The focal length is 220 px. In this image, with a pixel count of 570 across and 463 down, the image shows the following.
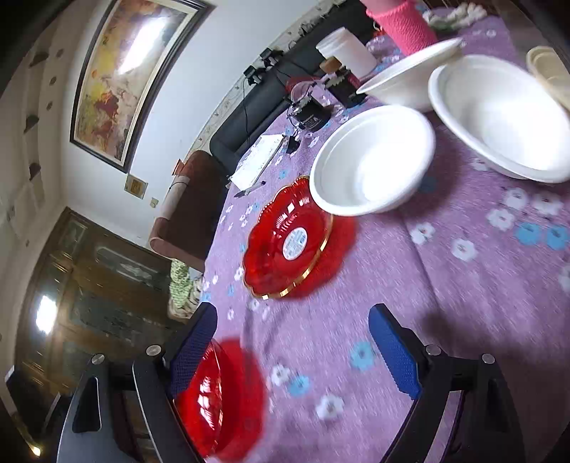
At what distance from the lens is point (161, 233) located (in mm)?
1207

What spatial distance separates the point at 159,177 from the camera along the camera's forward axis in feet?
6.507

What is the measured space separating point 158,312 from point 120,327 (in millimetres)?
667

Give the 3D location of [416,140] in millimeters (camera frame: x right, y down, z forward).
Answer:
(113, -94, 157)

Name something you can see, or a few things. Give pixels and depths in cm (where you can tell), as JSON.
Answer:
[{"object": "white tub", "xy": [345, 49]}, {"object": "cream bowl", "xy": [549, 71]}, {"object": "pink cup", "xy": [402, 25]}, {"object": "smaller red plate", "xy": [288, 238], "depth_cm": 29.5}]

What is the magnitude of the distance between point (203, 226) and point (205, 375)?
54.20 inches

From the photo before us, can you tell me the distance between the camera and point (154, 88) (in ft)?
3.926

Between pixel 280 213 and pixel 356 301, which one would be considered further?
pixel 280 213

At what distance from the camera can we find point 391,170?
201 millimetres

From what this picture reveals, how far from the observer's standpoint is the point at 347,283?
19.4cm

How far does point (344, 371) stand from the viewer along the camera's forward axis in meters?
0.152

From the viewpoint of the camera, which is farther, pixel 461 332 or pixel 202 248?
pixel 202 248

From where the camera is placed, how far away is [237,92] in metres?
1.350

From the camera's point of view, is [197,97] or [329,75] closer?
[329,75]

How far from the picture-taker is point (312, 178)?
0.223 meters

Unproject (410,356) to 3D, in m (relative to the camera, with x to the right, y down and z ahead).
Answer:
(0.045, 0.042, 0.066)

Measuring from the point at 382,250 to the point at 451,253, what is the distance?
2.46 inches

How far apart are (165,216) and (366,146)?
139.1 cm
